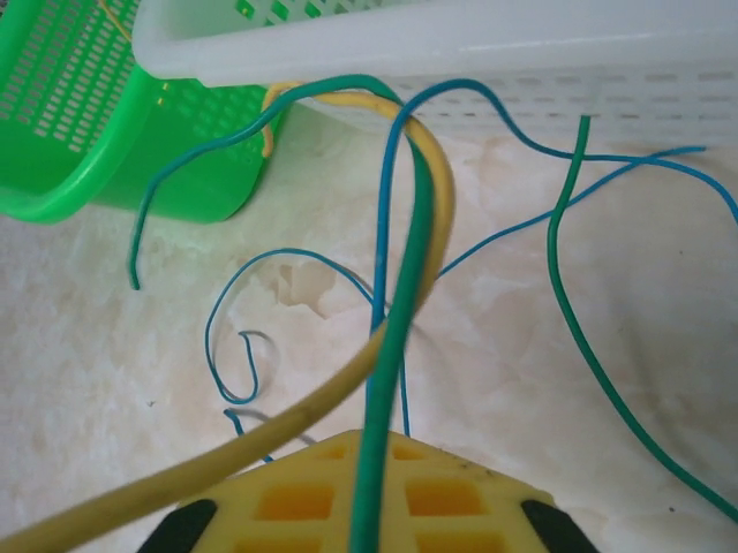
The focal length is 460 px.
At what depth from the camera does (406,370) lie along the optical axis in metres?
0.19

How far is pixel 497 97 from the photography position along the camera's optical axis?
138mm

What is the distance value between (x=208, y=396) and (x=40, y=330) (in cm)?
23.0

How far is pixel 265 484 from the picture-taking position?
70mm

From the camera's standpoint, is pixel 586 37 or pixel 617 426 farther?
pixel 617 426

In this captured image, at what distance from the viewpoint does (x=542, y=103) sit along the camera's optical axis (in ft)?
0.45

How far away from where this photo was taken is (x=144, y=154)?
0.654ft

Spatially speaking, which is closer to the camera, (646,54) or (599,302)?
(646,54)

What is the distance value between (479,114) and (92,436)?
30.1 cm

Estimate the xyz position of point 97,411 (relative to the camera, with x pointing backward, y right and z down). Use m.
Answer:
(-0.297, -0.180, 0.086)

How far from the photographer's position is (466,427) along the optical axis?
16.7 cm

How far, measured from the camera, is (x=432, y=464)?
7.4 cm

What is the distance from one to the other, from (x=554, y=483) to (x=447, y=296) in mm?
77

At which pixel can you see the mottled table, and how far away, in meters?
(92, 380), 0.311 meters

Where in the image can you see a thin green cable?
(406, 300)

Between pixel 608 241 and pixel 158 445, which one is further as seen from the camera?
pixel 158 445

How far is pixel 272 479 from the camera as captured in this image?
0.07m

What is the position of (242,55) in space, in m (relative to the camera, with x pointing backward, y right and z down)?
(-0.121, -0.034, -0.061)

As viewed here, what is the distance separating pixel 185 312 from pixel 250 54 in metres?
0.20
